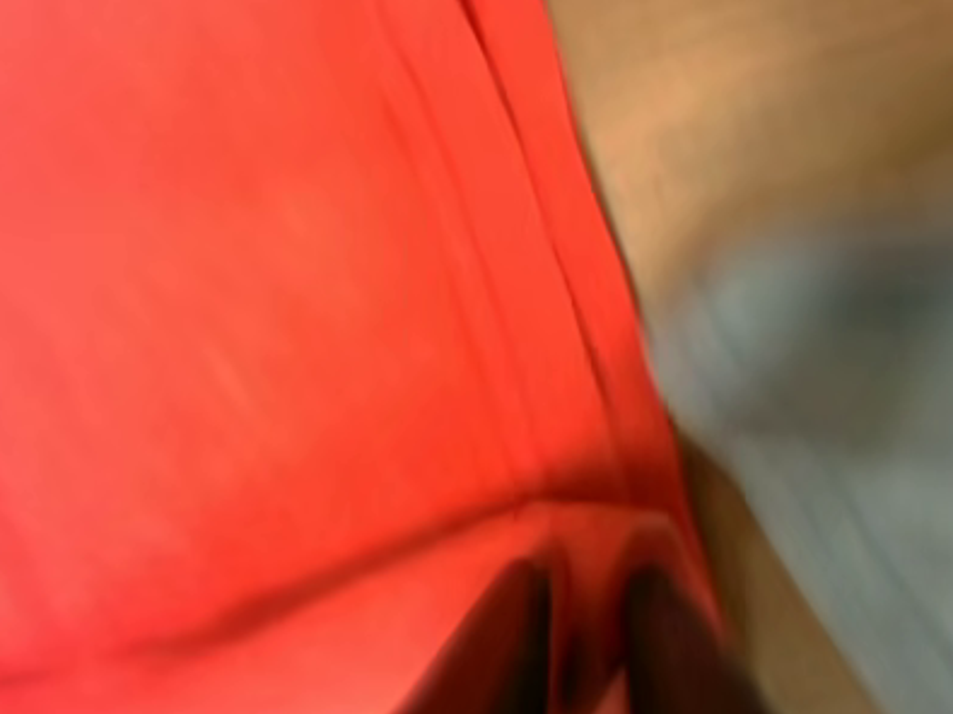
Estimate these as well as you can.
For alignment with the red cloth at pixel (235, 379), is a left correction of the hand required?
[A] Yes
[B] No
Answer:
[A] Yes
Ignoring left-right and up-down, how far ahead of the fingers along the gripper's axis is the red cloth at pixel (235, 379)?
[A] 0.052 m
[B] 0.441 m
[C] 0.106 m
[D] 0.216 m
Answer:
[A] 0.052 m
